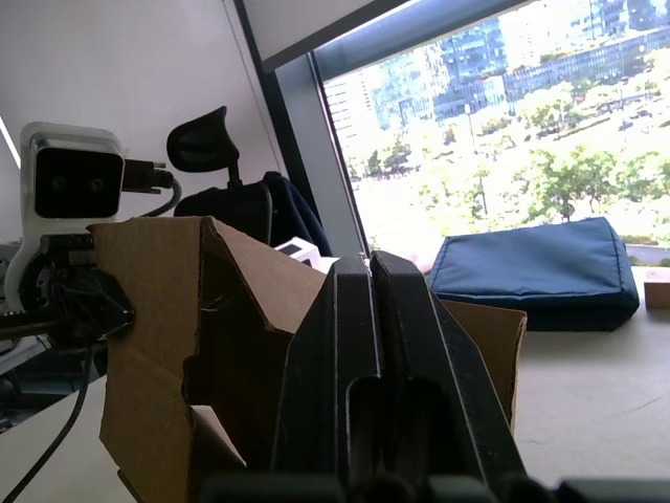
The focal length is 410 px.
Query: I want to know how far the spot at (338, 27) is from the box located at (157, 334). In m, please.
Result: 1.107 m
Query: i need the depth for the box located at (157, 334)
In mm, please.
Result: 143 mm
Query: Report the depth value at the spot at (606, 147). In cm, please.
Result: 116.5 cm
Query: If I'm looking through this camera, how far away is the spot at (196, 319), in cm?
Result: 12.0 cm
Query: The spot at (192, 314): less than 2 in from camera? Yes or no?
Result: No
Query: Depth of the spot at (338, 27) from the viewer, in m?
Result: 1.054 m
